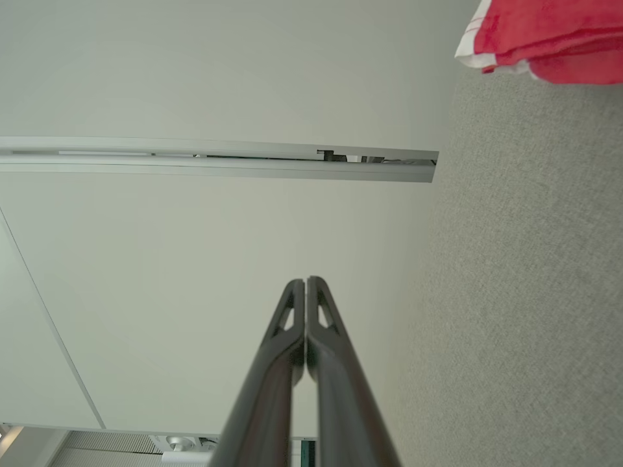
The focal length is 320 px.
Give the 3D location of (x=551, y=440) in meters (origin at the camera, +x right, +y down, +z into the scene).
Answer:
(0.134, 0.115, 0.167)

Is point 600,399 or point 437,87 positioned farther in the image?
point 437,87

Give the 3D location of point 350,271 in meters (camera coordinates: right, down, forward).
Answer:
(0.092, 0.092, 0.772)

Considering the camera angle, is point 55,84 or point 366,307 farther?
point 366,307

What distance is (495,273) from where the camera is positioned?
0.236 meters

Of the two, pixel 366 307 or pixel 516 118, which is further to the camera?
pixel 366 307

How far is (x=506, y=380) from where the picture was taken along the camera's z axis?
20.9 cm

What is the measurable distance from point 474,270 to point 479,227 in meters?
0.035

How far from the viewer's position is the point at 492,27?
0.196 meters

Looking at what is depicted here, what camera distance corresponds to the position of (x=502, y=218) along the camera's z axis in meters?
0.237

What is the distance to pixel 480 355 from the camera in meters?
0.242

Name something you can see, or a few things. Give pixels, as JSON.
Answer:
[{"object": "garment", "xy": [589, 39]}]

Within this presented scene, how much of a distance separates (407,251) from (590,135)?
583mm

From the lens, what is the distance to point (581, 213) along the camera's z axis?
0.169 metres

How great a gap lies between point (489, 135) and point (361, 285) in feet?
1.834

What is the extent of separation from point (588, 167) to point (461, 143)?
16.3 cm

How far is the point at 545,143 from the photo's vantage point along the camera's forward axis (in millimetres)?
201

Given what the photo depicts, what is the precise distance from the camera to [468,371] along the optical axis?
0.843 ft
